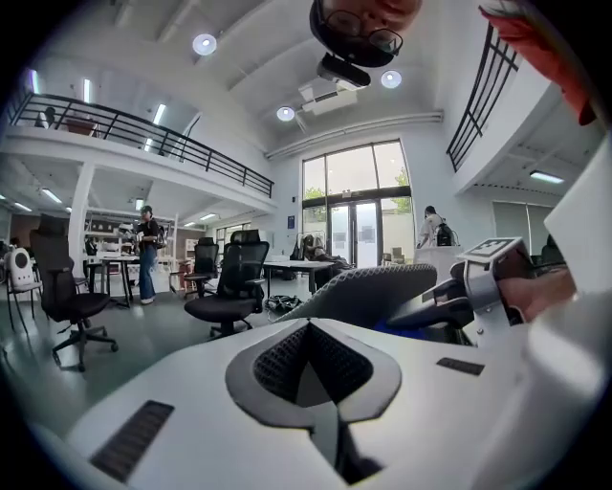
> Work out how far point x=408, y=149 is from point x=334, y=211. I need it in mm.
3074 millimeters
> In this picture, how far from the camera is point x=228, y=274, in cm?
141.3 centimeters
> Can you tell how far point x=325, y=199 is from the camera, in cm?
477.4 centimeters
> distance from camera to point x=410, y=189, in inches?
137.1 inches
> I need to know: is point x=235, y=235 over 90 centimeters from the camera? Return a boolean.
true
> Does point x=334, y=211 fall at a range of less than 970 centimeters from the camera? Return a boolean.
true
